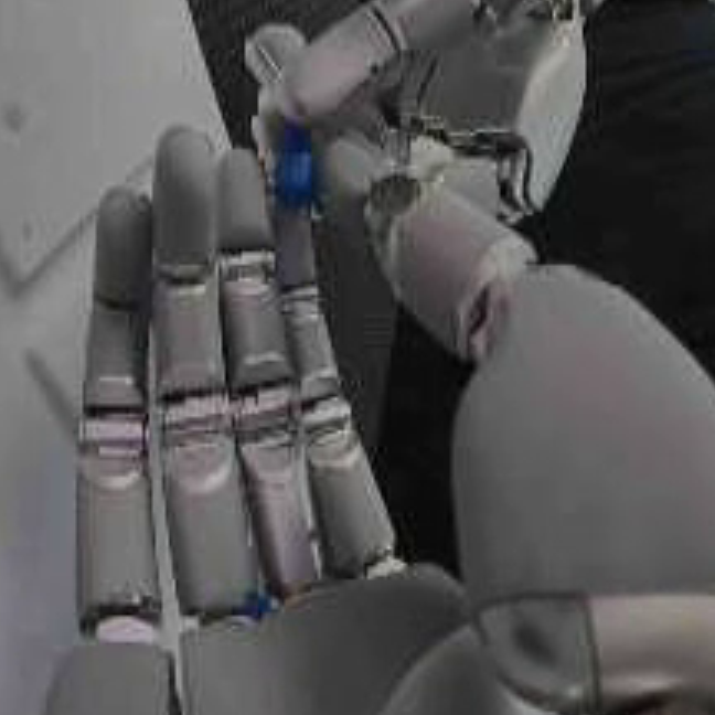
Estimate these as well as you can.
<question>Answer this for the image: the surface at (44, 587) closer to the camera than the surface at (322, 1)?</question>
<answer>yes</answer>
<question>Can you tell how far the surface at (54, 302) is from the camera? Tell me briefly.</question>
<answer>Maybe 144 mm.</answer>
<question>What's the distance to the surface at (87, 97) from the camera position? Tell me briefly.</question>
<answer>Approximately 152 mm.</answer>
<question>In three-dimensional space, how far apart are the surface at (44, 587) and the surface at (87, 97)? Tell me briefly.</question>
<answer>Somewhere around 151 mm.</answer>
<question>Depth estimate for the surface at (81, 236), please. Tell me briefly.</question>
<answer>Around 155 mm.</answer>
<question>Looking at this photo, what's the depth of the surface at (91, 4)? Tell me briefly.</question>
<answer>Depth: 147 mm.</answer>
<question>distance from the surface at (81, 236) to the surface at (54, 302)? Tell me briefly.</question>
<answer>approx 25 mm</answer>
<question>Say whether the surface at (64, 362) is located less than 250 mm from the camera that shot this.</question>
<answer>yes</answer>
